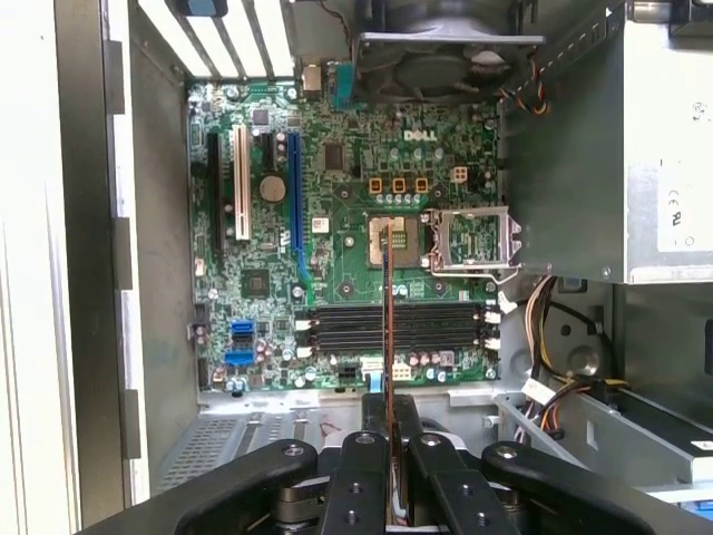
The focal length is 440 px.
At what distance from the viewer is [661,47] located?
21.5cm

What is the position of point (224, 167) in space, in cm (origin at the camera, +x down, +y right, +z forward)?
(-8.1, -10.3, 34.2)

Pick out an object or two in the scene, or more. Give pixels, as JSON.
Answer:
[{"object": "ram", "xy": [388, 324]}]

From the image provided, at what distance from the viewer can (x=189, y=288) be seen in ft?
1.124

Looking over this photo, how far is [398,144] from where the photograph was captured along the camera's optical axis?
0.351m

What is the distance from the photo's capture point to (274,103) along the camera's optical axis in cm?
34.4

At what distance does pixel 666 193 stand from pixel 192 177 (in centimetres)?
31.2

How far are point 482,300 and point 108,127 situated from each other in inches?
11.22

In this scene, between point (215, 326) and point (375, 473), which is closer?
point (375, 473)

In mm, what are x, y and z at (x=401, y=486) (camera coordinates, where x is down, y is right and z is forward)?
(59, 12, 120)

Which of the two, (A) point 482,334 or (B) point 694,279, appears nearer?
(B) point 694,279

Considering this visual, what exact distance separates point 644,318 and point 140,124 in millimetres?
386

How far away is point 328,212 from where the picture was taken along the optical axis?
13.79 inches

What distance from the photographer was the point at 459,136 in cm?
35.4

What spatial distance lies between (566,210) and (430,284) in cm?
12.1

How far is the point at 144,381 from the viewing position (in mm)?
202

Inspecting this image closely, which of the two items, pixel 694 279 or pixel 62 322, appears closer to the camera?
pixel 694 279

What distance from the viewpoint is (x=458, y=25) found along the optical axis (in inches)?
8.28
